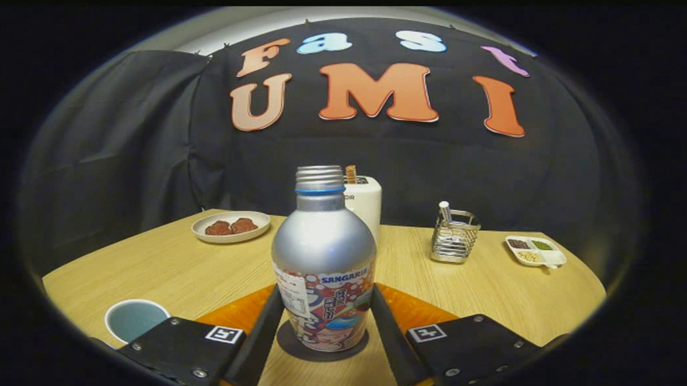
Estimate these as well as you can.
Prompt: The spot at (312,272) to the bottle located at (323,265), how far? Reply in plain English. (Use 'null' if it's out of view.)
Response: Straight line: 0.8 centimeters.

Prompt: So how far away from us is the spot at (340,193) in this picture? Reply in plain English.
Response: I'd estimate 11.5 centimeters.

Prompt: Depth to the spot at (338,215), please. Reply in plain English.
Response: Roughly 11.3 centimeters.

